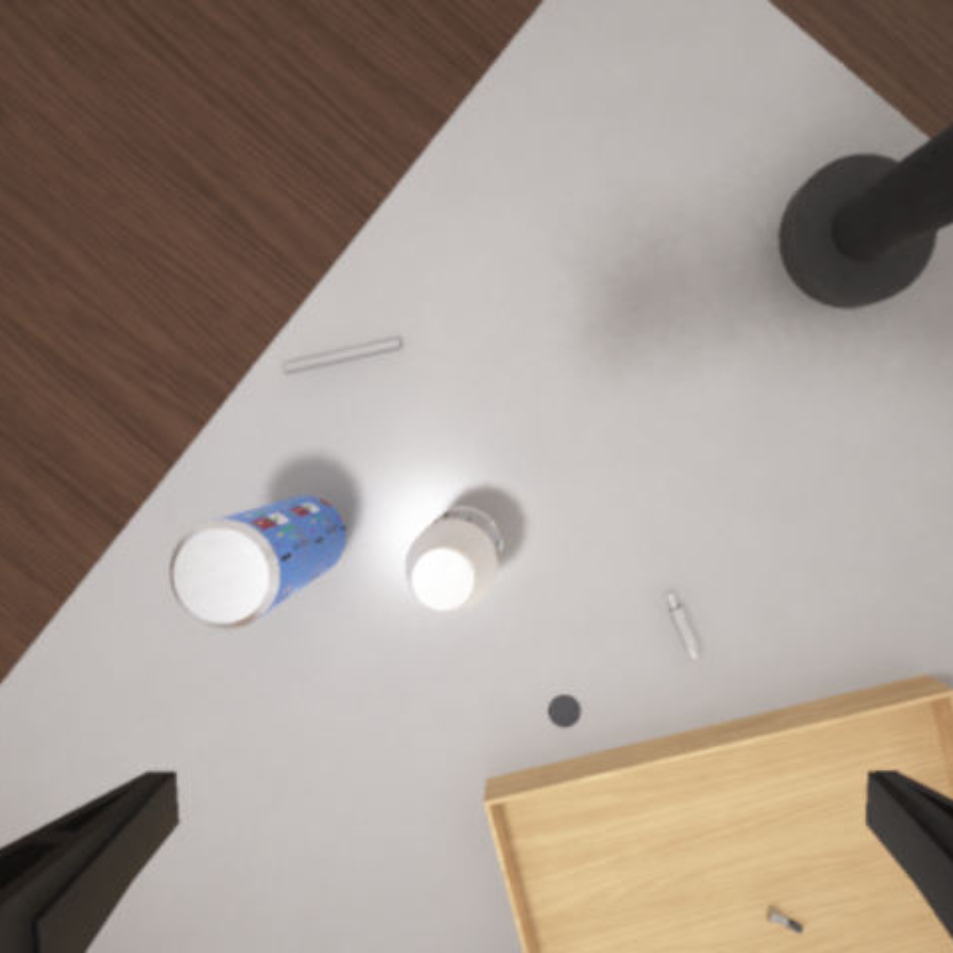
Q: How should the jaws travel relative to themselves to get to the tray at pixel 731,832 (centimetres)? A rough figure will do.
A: Right by 14 centimetres, then down by 23 centimetres, then forward by 34 centimetres
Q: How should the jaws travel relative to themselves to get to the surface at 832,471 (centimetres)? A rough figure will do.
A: Right by 20 centimetres, then up by 1 centimetre, then forward by 36 centimetres
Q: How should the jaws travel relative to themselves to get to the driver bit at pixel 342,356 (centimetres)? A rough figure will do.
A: Left by 11 centimetres, then up by 9 centimetres, then forward by 36 centimetres
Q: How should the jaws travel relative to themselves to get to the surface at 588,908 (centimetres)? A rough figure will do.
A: Right by 5 centimetres, then down by 28 centimetres, then forward by 34 centimetres
